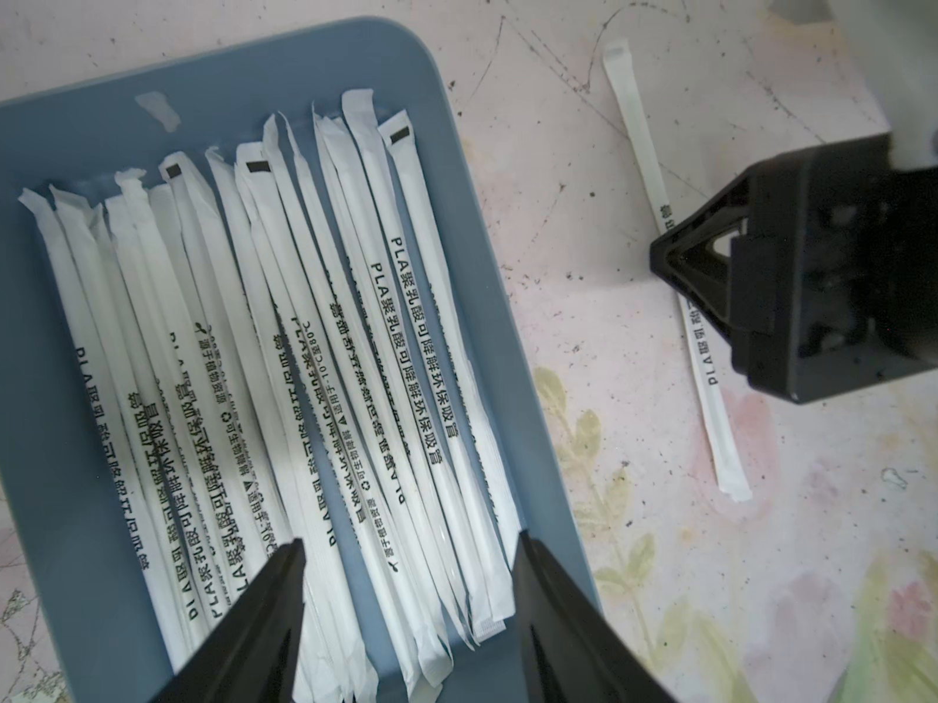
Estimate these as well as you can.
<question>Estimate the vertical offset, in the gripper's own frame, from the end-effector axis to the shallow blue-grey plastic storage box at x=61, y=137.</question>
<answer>3.4 in up</answer>
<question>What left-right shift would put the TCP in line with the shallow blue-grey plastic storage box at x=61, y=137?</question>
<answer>5.3 in left</answer>
